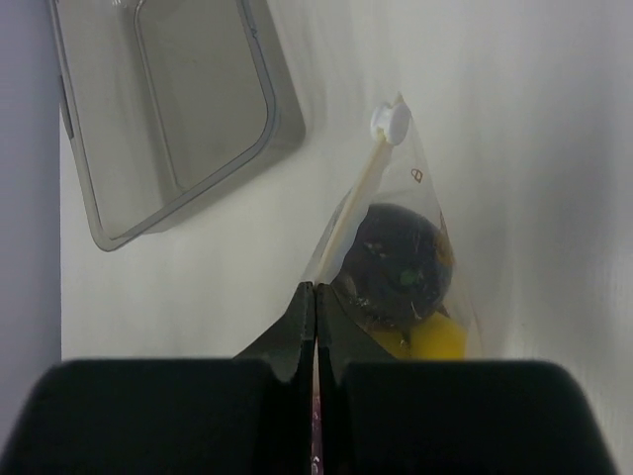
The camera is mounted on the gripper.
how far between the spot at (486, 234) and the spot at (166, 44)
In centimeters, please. Approx. 47.6 cm.
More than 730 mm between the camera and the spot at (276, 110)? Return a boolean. False
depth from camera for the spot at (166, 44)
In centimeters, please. Approx. 51.7 cm.
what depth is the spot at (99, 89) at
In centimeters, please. Approx. 52.2 cm.
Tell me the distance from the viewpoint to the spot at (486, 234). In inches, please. Approx. 12.0 in.
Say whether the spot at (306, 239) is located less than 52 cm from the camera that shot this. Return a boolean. True
